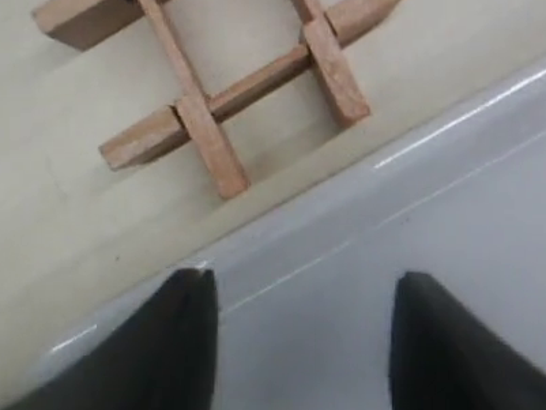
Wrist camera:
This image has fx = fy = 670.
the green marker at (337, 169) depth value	not visible
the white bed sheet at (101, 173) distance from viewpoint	can't see any white bed sheet
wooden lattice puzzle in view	1
